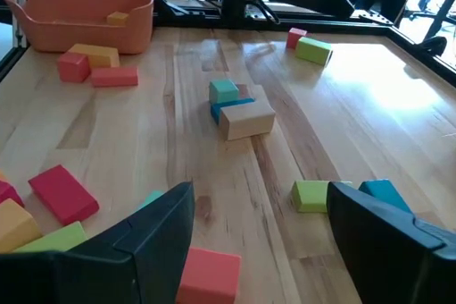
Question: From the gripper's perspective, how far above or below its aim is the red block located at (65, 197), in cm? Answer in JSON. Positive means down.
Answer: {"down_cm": 7.3}

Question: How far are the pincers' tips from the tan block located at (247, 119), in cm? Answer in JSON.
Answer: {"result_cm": 22.9}

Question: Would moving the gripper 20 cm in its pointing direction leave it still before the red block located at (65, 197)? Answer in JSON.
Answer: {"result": false}

